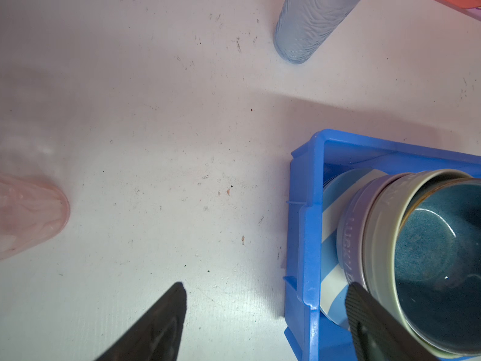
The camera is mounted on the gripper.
forward reach from the fingertips to the bluish tumbler - 232 mm
forward reach from the fingertips to the dark blue bowl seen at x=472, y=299 - 66 mm
forward reach from the fingertips to the blue bin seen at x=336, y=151 - 177 mm
the bluish tumbler sideways correction - Right 55 mm
gripper lateral delta to the blue bin - Right 89 mm
